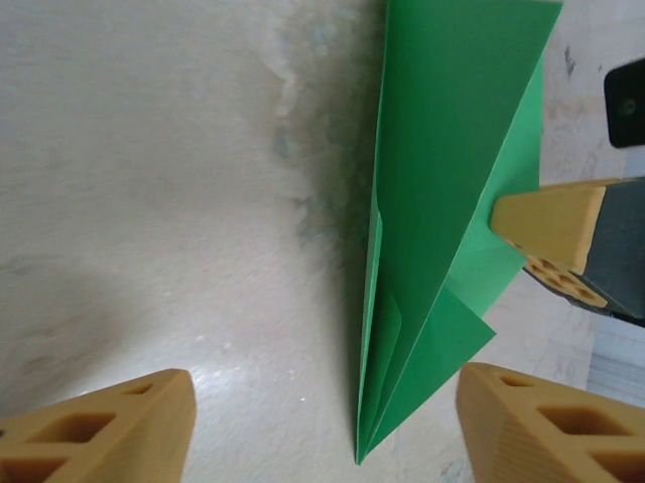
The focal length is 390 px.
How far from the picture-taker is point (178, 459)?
0.09 metres

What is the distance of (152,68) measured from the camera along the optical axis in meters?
0.10

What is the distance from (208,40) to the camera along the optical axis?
107mm

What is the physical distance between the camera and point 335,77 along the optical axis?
142mm

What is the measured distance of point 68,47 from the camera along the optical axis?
85 mm

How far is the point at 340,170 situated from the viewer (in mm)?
151

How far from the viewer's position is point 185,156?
0.11m

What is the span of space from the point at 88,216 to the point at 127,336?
0.109 feet

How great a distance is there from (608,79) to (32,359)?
10.55 inches

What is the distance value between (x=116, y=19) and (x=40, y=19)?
15mm

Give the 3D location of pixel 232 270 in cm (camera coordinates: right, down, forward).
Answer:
(-2.7, 1.0, 12.3)

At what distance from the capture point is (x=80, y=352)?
0.315ft

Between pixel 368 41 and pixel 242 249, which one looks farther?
pixel 368 41

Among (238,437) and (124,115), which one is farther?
(238,437)

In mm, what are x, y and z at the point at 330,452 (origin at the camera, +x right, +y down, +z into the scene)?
(5, 95, 173)

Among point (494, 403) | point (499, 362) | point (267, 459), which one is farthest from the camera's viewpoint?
point (499, 362)

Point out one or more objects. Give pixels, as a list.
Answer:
- plane [443, 181]

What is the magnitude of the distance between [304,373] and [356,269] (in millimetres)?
47
